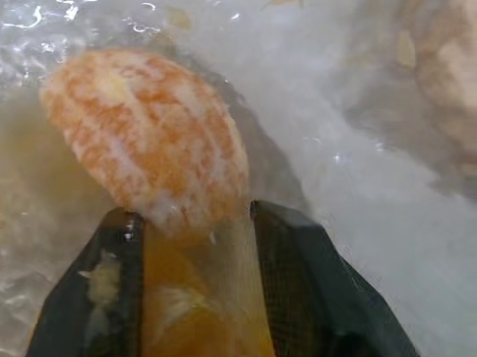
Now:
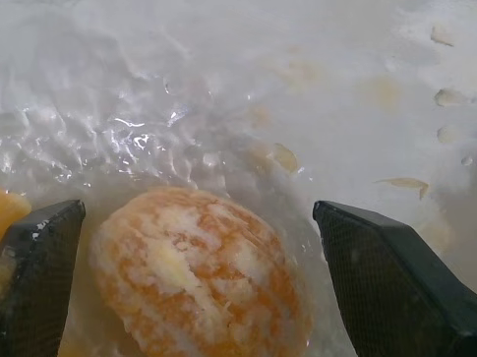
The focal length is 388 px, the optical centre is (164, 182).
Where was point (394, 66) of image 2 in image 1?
out of view
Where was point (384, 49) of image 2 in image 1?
out of view
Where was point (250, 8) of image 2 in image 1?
out of view
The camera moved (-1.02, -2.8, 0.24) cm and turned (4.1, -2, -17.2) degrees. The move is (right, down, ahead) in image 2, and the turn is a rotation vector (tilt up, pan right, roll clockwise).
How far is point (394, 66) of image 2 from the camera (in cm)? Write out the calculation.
Same point in image 1: out of view, so can't triangulate
Depth: about 14.2 cm
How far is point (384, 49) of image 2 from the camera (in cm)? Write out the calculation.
Same point in image 1: out of view, so can't triangulate
Depth: about 14.4 cm
